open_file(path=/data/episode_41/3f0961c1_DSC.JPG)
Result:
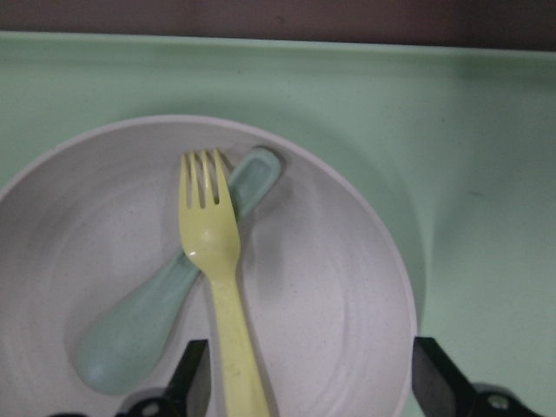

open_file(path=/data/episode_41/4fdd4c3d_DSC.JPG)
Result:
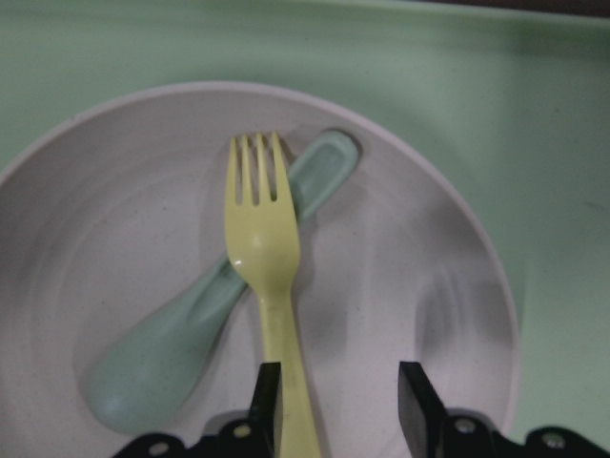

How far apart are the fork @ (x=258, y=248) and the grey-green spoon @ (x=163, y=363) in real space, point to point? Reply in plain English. Roughly 2.5 inches.
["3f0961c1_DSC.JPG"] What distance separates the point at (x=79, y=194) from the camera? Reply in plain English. Roughly 7.0 inches from the viewpoint.
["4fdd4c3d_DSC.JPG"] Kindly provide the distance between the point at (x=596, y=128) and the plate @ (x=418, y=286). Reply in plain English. Roughly 3.4 inches.
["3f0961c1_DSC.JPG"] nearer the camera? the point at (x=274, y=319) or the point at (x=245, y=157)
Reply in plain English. The point at (x=245, y=157), it seems.
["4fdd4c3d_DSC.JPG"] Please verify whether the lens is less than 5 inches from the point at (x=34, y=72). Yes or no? no
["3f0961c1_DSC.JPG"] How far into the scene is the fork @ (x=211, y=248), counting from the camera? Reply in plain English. I'd say 6.9 inches.
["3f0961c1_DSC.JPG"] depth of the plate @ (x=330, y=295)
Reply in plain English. Maybe 7.7 inches.
